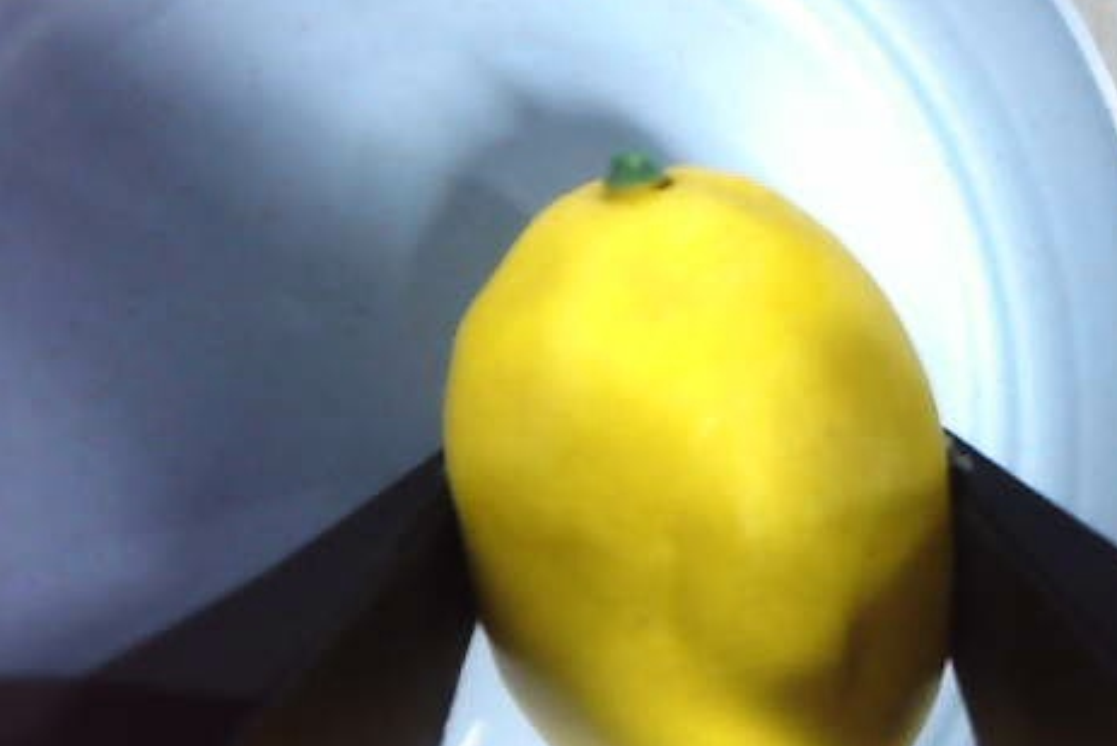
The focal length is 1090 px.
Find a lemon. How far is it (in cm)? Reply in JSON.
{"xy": [696, 447], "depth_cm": 9.7}
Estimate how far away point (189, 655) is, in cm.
8.2
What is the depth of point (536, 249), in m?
0.112
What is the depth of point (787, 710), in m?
0.099
